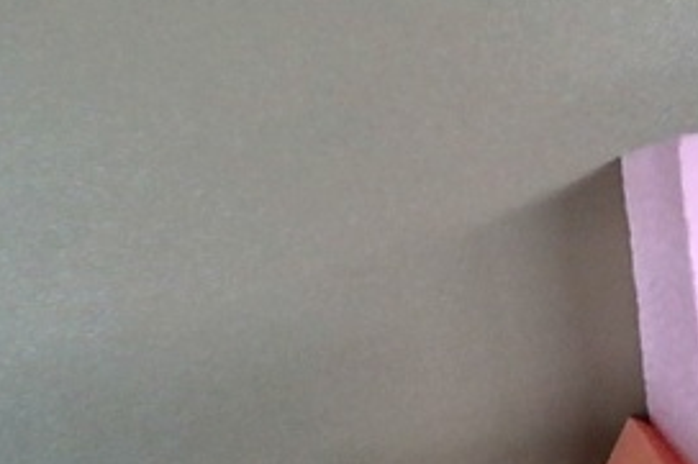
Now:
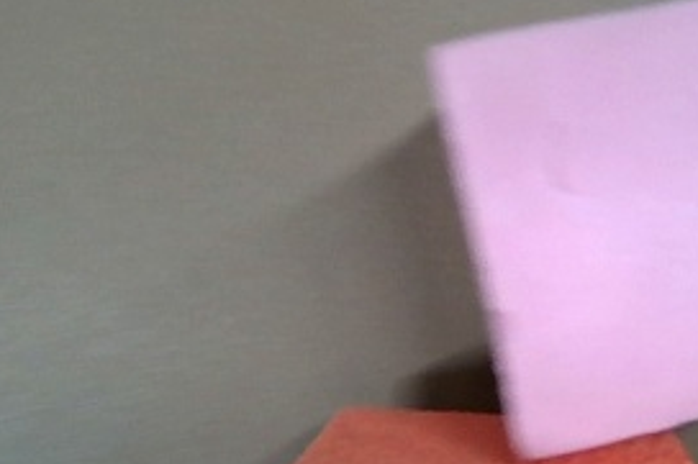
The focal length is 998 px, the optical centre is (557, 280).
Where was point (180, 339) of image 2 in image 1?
[353, 346]
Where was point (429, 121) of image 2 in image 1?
[599, 172]
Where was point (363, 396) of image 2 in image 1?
[511, 413]
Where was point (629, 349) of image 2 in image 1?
out of view
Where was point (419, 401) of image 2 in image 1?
[569, 428]
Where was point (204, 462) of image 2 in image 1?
[360, 460]
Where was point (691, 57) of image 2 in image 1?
out of view
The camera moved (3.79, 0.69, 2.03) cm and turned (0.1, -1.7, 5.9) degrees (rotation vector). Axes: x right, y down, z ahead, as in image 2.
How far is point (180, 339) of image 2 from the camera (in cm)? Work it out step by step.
In image 1: (353, 346)
Lens distortion: small
Without the rotation = (353, 346) rotated by (-0.1, 1.7, -5.9) degrees = (391, 366)
Parallax in x = 391 - 180 = 211 px
Pixels from centre = 391 - 557 = -166 px
Depth = (focal length * move right - pixels from centre * move ahead) / parallax = (998 * 3.79 - (-166) * 2.03) / 211 = (3782.42 - (-336.98)) / 211 = 4119.4 / 211 = 19.5 cm
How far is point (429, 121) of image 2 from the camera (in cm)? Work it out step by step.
In image 1: (599, 172)
Lens distortion: small
Without the rotation = (599, 172) rotated by (-0.1, 1.7, -5.9) degrees = (617, 168)
Parallax in x = 617 - 429 = 188 px
Pixels from centre = 617 - 557 = 60 px
Depth = (focal length * move right - pixels from centre * move ahead) / parallax = (998 * 3.79 - 60 * 2.03) / 188 = (3782.42 - 121.8) / 188 = 3660.62 / 188 = 19.5 cm
